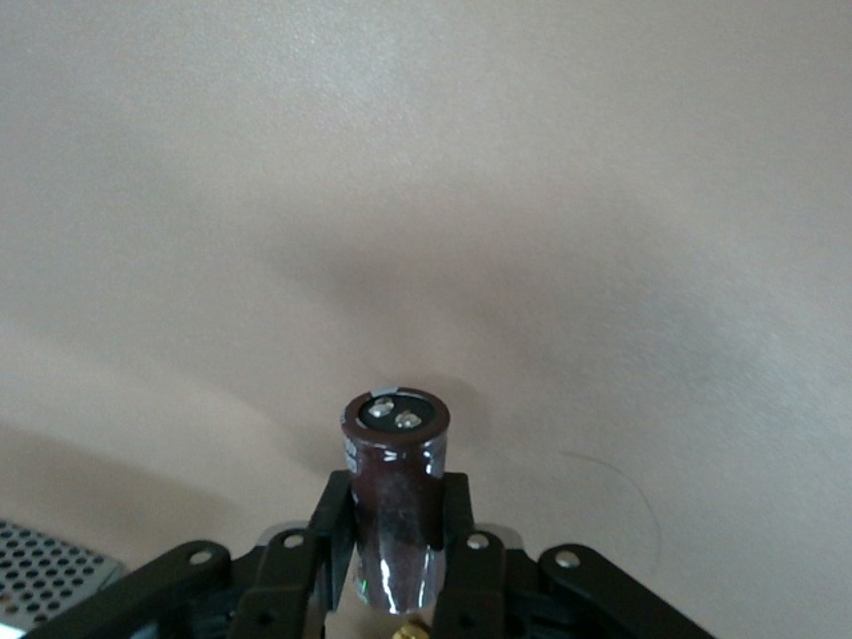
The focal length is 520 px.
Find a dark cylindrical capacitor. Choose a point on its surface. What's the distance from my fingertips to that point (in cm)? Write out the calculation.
Where the fingertips would meet: at (397, 520), depth ≈ 16.4 cm
Dark cylindrical capacitor: at (397, 498), depth ≈ 13.8 cm
Ahead = object depth - fingertip depth = 13.8 - 16.4 = -2.6 cm
Right of the fingertips ≈ 0.2 cm
Down from the fingertips ≈ -1.6 cm
Straight-line distance = √(ahead² + right² + down²) = √((-2.6)² + 0.2² + (-1.6)²) = 3.1 cm
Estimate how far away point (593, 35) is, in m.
0.15
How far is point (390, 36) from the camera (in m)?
0.16
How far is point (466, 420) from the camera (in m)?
0.19
